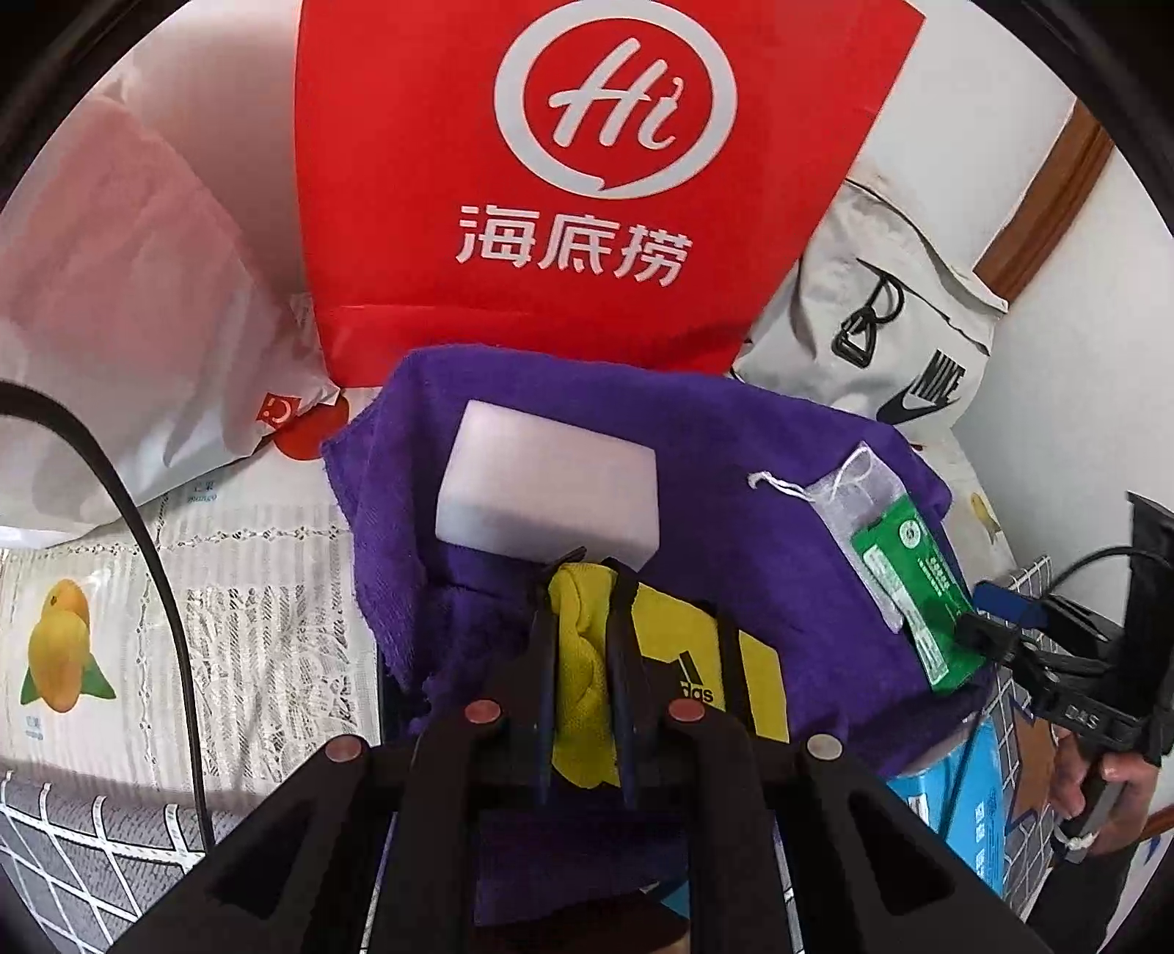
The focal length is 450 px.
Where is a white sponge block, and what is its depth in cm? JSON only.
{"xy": [532, 488], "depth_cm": 15.9}
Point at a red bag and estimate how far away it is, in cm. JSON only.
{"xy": [605, 180], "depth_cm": 13.5}
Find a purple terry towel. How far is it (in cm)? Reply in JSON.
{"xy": [446, 610], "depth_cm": 14.8}
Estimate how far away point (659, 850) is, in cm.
11.8
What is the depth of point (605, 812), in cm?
12.9
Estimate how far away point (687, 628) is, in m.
0.145
